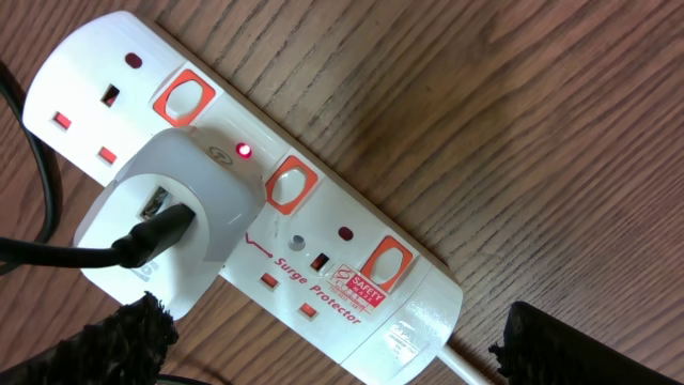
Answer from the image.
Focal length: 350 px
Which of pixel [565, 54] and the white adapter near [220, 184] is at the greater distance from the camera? pixel [565, 54]
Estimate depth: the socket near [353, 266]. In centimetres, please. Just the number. 15
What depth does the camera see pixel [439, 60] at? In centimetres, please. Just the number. 15
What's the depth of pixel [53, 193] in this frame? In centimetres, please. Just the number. 17
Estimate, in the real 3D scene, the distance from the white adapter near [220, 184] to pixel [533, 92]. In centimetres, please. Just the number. 14
